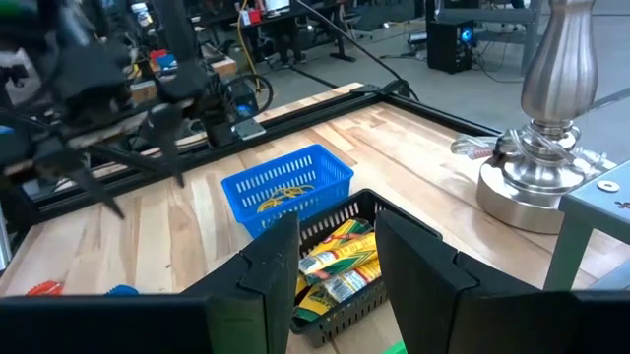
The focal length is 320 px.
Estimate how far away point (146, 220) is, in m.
0.502
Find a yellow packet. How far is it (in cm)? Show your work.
Location: (318, 303)
Endpoints: (299, 317), (327, 293)
Size in the image = sqrt((327 - 299)^2 + (317 - 293)^2) = 37 px
Actual size: about 3.2 cm
Depth = focal length * actual size / size in the image = 320 * 3.2 / 37 = 27.7 cm
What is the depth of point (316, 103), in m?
0.759
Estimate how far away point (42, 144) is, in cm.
26.0
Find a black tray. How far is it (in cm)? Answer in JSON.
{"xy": [361, 206], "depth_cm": 36.7}
